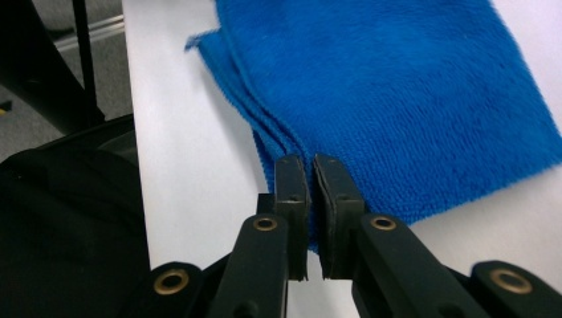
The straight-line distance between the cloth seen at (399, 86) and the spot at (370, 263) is 0.12 m.
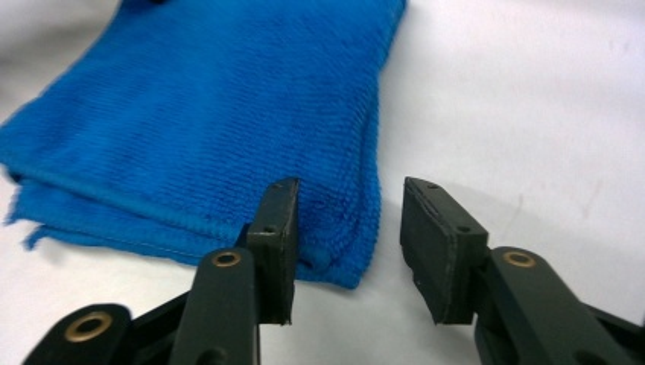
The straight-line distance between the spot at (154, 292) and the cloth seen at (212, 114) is 0.07 m.
